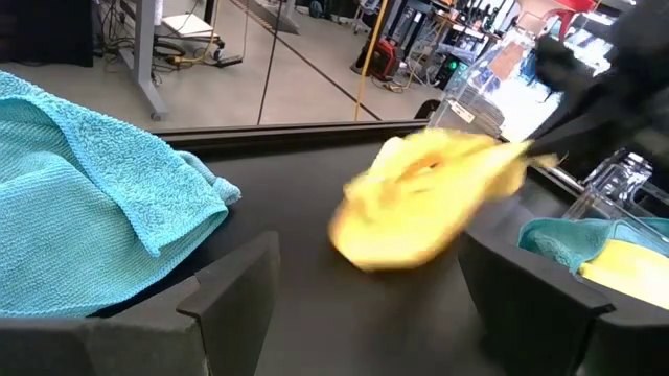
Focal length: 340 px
**Question:** How far is the yellow towel at (x=442, y=170) beyond where the jaws currently end, along the gripper axis? Write numbers in words.
**Answer:** two hundred one millimetres

**Question:** L/R offset to the yellow towel at (x=442, y=170) from the tips? Write numbers in words.
**Answer:** right eighty-five millimetres

**Question:** Determine how far the end effector tips are from the blue towel at (x=115, y=202). Write numbers in words.
**Answer:** one hundred seventy-two millimetres

